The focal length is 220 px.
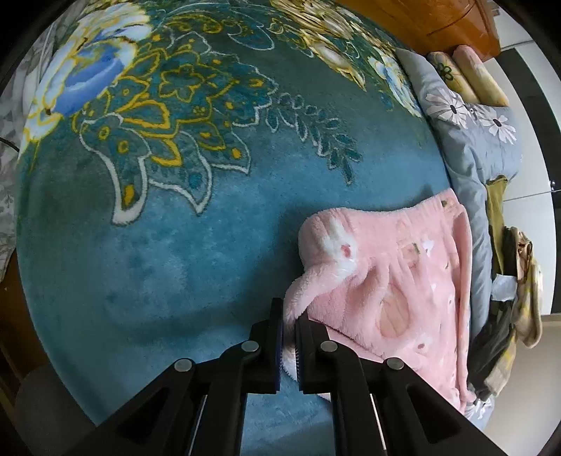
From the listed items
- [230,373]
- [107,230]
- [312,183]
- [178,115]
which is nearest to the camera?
[230,373]

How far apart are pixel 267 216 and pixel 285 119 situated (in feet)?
0.270

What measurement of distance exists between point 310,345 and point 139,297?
0.087m

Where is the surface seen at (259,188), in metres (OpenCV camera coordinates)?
(-0.015, -0.036, 0.130)

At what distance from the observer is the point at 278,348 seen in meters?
0.078

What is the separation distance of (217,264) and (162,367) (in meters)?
0.068

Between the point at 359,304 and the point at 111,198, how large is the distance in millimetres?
169

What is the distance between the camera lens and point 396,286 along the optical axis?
0.170 meters

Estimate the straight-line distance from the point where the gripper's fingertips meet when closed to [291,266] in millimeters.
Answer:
24

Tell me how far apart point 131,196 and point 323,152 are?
0.142m

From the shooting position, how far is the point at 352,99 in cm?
19.9

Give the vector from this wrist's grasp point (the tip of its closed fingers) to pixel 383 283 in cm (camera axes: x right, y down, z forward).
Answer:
(7.9, -0.6, 2.6)

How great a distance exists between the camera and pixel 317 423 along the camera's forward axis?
13.4 cm

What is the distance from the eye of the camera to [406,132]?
0.839 feet

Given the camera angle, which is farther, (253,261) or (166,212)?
(253,261)

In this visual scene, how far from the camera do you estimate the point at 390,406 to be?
48 mm

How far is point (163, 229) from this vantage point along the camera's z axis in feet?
0.330

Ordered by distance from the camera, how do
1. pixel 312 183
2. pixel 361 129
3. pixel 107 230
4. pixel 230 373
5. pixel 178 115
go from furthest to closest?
pixel 361 129, pixel 312 183, pixel 178 115, pixel 107 230, pixel 230 373

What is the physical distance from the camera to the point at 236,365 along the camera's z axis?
0.064m

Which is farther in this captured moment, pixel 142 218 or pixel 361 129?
pixel 361 129

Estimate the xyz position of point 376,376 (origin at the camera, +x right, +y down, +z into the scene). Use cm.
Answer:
(3.4, 4.7, 6.3)

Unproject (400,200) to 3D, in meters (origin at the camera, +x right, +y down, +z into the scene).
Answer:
(0.131, -0.052, 0.211)

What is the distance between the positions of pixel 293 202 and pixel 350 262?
2.11 inches

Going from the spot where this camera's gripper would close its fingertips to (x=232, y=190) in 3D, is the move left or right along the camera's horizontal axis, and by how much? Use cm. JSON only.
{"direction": "left", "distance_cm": 3.0}

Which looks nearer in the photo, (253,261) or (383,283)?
(253,261)

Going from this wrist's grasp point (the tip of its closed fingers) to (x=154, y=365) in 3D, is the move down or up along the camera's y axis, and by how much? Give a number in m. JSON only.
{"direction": "down", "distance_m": 0.030}

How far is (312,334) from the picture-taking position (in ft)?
0.289
